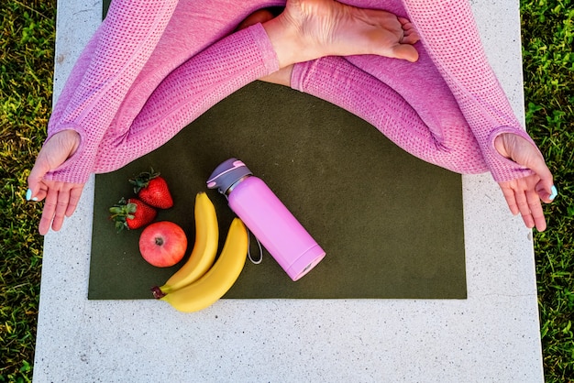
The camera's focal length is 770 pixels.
What is the length of the pink water bottle at pixel column 267, row 218 at its widest or tallest, whichever is longer in m? Reply in plain English.
The physical length of the pink water bottle at pixel column 267, row 218 comes to roughly 0.22 metres.
need width of the banana at pixel column 199, row 247
Use m. Reply in plain English.
Width-wise, the banana at pixel column 199, row 247 comes in at 0.04 metres.
To pick up the pink water bottle at pixel column 267, row 218, how wide is it across in m? Reply in plain English.
For the pink water bottle at pixel column 267, row 218, the width is 0.07 metres.
